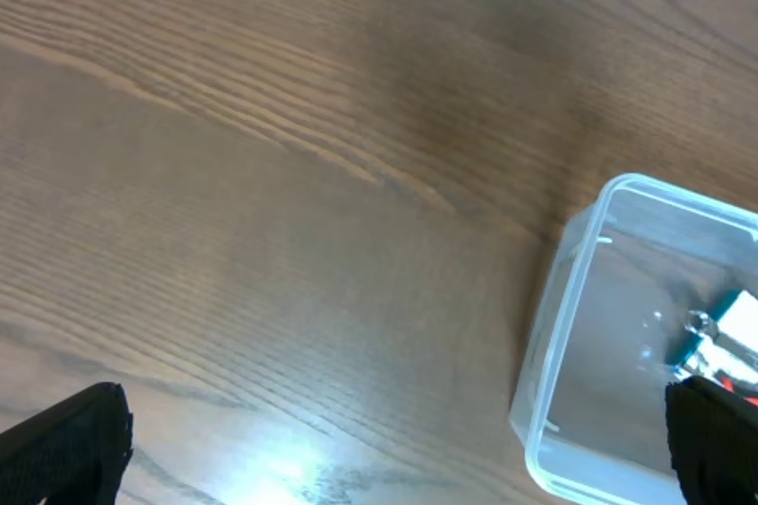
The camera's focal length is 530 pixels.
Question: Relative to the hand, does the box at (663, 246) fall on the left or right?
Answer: right

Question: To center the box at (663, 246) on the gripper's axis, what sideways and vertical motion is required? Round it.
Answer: right 19 cm, down 12 cm

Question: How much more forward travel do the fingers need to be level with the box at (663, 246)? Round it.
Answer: approx. 28 cm

